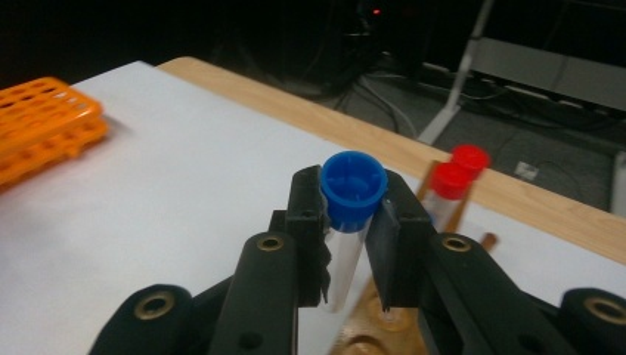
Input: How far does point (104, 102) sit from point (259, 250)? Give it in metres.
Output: 0.5 metres
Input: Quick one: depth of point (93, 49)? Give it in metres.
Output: 1.0 metres
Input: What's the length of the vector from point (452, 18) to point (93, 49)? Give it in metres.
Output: 1.7 metres
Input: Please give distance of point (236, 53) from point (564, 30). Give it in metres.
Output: 1.5 metres
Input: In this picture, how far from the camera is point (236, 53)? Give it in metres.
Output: 1.6 metres
